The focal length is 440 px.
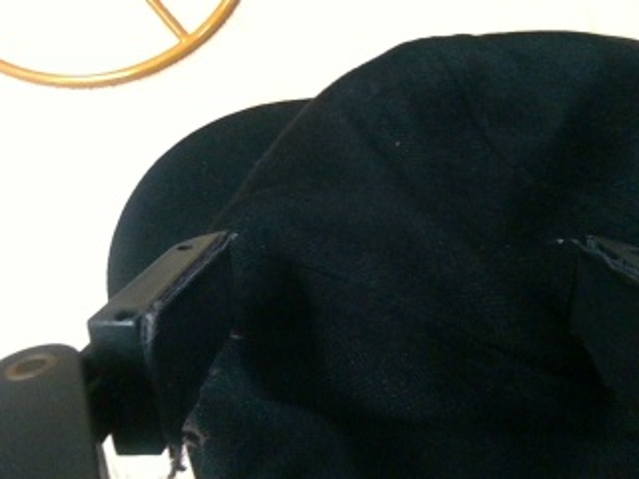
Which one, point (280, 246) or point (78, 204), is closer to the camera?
point (280, 246)

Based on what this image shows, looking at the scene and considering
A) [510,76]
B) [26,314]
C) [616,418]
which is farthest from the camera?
[26,314]

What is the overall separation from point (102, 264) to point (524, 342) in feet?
0.567

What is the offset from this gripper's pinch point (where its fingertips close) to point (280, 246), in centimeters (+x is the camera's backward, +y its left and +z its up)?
(-0.8, 2.9, 0.5)

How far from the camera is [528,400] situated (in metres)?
0.102

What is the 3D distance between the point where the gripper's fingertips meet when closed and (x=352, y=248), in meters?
0.011

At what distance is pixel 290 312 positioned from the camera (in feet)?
0.388

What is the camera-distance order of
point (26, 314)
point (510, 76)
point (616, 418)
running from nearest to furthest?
point (616, 418), point (510, 76), point (26, 314)

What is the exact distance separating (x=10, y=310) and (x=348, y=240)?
164 millimetres

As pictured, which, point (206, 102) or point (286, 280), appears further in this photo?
point (206, 102)

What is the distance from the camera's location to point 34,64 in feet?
0.674

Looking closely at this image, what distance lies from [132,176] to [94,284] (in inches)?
1.96

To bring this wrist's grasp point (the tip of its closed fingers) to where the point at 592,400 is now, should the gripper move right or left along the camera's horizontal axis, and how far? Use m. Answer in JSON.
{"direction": "right", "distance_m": 0.048}

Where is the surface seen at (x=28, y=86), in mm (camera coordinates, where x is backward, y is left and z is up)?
(-205, 129, 68)

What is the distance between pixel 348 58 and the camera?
0.202 metres

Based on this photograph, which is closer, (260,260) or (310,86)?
(260,260)

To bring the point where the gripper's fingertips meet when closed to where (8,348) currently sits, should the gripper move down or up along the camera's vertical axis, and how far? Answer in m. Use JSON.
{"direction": "down", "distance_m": 0.040}

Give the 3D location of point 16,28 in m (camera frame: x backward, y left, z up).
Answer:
(-0.207, 0.136, 0.095)

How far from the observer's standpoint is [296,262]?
0.388 ft

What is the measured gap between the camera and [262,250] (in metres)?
0.120

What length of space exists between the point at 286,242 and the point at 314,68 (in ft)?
0.381

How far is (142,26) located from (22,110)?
6.5cm

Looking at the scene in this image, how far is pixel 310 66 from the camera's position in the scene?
0.665 feet

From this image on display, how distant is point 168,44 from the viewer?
0.672 ft

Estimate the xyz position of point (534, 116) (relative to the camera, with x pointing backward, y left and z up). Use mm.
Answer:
(-131, -68, 39)

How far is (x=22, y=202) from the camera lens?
20.0cm
